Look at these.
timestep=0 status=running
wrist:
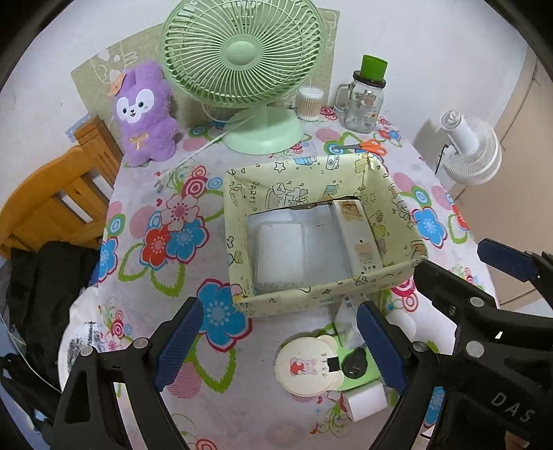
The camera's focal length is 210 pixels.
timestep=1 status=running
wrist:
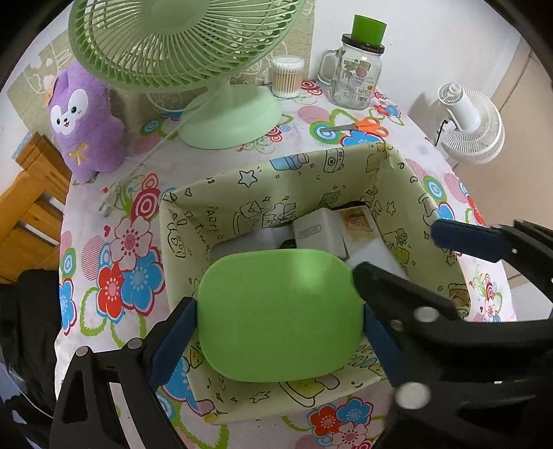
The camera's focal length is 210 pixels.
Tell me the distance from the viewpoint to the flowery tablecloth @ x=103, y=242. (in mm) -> I'd estimate 218 millimetres.
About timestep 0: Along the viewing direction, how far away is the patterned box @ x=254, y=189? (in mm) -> 255 millimetres.
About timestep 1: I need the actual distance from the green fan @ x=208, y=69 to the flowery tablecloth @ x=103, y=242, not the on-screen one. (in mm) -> Somewhere around 249 millimetres.
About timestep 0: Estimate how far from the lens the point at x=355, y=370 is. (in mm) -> 206 millimetres.
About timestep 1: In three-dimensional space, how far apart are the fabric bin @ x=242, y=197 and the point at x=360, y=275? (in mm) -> It comes to 100 millimetres.
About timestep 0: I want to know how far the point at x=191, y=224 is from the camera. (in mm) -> About 310 millimetres.
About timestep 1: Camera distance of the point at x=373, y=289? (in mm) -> Close to 79 millimetres.
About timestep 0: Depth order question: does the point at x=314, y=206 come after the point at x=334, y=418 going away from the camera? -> yes
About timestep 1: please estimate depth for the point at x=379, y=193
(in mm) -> The camera is 186 millimetres from the point at x=379, y=193.
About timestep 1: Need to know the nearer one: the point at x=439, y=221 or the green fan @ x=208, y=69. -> That's the point at x=439, y=221.
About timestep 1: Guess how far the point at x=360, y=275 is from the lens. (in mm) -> Roughly 89 millimetres from the viewpoint.
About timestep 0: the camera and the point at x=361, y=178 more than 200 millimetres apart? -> yes
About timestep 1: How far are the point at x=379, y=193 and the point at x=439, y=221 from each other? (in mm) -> Somewhere around 85 millimetres.
